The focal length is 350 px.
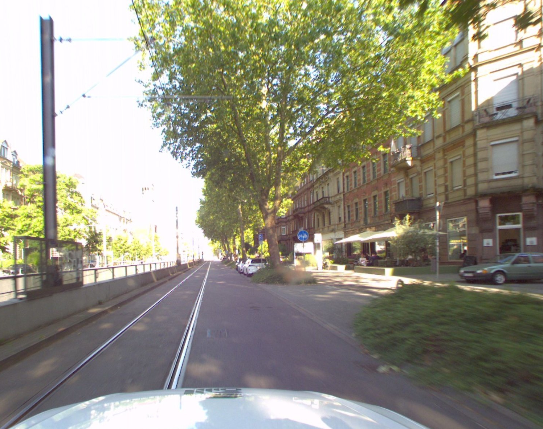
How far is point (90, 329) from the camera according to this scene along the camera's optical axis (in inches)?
268

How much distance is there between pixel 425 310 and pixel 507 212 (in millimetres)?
21129

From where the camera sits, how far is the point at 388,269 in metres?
21.6

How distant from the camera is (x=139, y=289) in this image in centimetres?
1456

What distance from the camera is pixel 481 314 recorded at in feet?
16.6

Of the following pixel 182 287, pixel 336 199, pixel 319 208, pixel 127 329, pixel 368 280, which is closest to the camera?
pixel 127 329

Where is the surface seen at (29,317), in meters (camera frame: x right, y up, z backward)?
(-4.60, -1.91, -5.85)

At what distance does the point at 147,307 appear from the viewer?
10.2 m

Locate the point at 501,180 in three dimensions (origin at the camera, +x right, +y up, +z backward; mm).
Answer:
(12336, 1667, -22493)

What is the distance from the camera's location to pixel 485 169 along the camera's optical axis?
2283cm

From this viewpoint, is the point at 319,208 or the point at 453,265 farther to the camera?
the point at 319,208

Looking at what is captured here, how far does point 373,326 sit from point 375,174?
3323 cm

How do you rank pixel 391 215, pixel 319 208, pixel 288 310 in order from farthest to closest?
pixel 319 208, pixel 391 215, pixel 288 310

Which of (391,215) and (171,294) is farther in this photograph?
(391,215)

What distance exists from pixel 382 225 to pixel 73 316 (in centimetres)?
3209

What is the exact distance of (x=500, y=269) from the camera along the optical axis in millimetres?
16660

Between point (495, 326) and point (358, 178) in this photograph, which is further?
point (358, 178)

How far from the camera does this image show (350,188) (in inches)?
1716

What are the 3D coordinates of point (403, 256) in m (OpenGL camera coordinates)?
(7.76, -2.64, -23.05)

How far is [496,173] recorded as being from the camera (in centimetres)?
2277

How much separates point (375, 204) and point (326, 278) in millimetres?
19295

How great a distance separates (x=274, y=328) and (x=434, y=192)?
24181mm

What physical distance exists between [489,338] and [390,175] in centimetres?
3168
